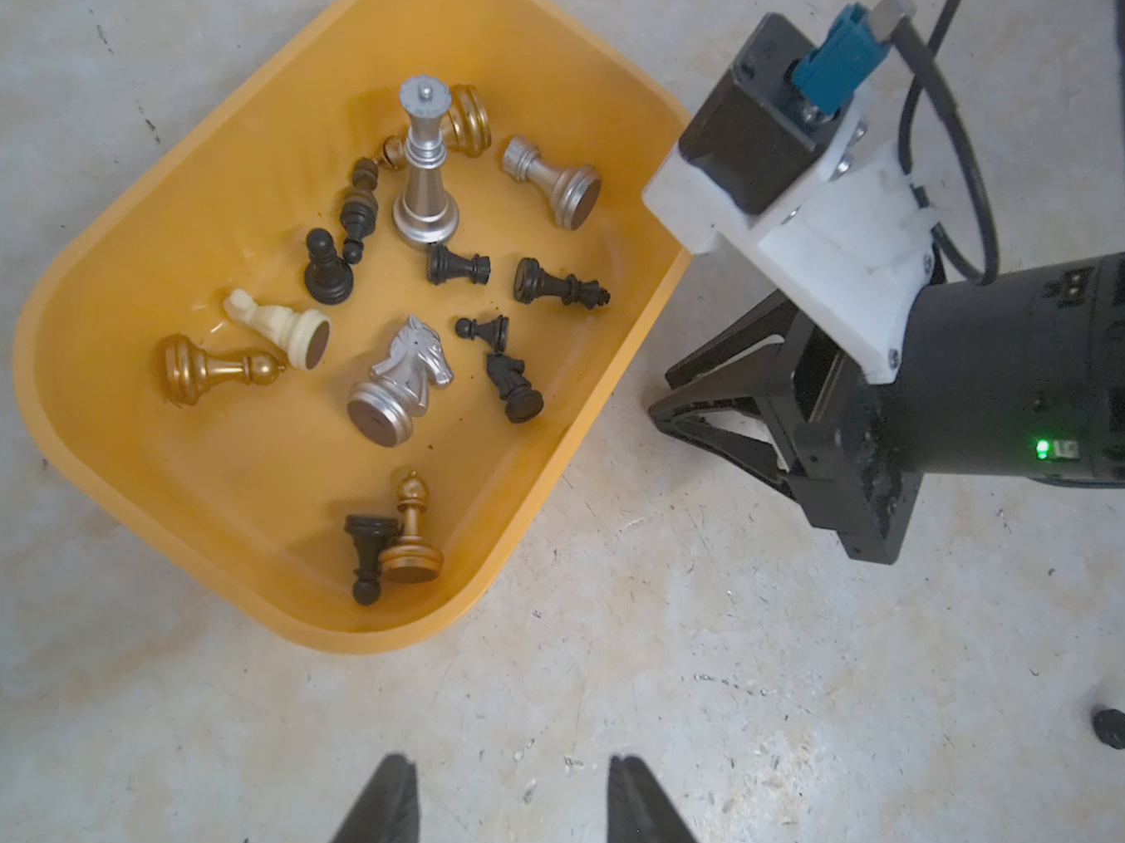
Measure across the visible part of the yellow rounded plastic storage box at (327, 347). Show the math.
Physical size ≈ 24.3 cm
Opposite edges: (172, 559), (570, 18)
Apparent size = √((570 - 172)² + (559 - 18)²) = 672 px
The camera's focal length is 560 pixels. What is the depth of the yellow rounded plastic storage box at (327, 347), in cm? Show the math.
Distance from the camera = focal length · physical size / apparent size = 560 · 24.3 / 672 = 20.2 cm
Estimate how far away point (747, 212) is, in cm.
15.3
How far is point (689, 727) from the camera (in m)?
0.234
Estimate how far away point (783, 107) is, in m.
0.139
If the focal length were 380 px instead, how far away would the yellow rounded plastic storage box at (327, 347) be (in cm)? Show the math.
Distance from the camera = focal length · physical size / apparent size = 380 · 24.3 / 672 = 13.7 cm
